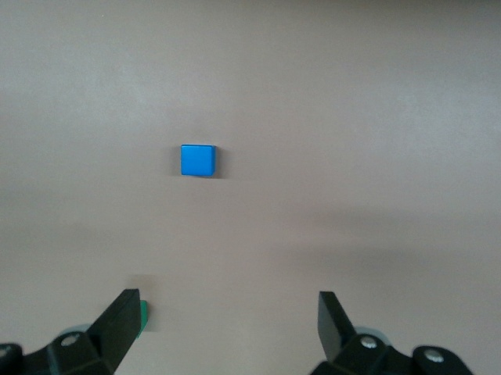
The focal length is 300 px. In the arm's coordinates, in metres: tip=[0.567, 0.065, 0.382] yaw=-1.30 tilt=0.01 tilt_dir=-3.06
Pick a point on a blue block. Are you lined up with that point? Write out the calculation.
Blue block: pixel (197, 156)
Going straight down, the gripper lands at: (244, 194)
Error right in the picture ≈ -0.072 m
Error up in the picture ≈ 0.071 m
Picture right, in the arm's axes = (cos(yaw), sin(yaw)) = (cos(-1.30), sin(-1.30)) = (0.267, -0.964)
Picture up, in the arm's axes = (-sin(yaw), cos(yaw)) = (0.964, 0.267)
Move = error right * picture right + error up * picture up = -0.072 * (0.267, -0.964) + 0.071 * (0.964, 0.267) = (0.049, 0.088) m
Goal = tip + move = (0.567, 0.065) + (0.049, 0.088) = (0.616, 0.153) m
Length of the move = sqrt(0.049^2 + 0.088^2) = 0.101 m
Lined up (within 0.02 m)? 0.101 >= 0.02, so no
